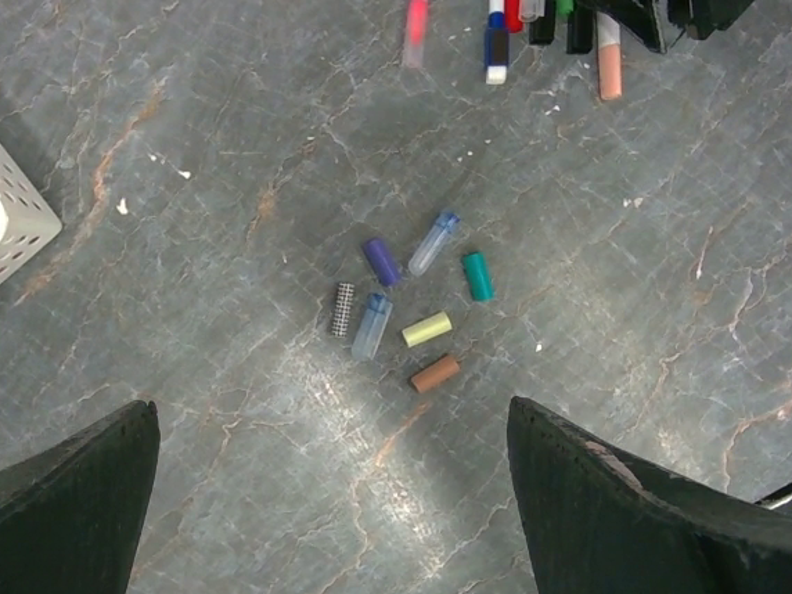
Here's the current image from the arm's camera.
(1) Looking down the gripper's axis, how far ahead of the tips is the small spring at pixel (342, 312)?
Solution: 18 cm
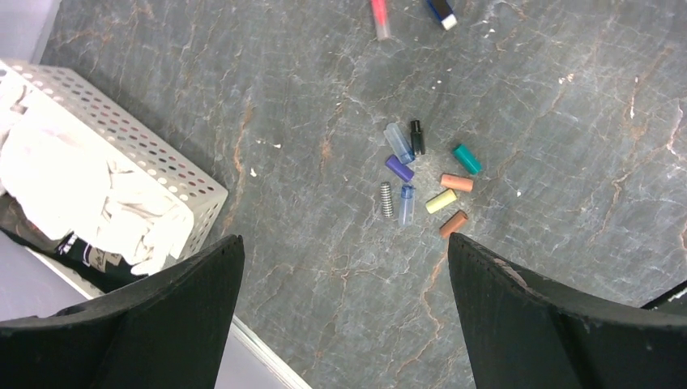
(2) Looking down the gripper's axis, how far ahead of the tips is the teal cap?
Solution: 16 cm
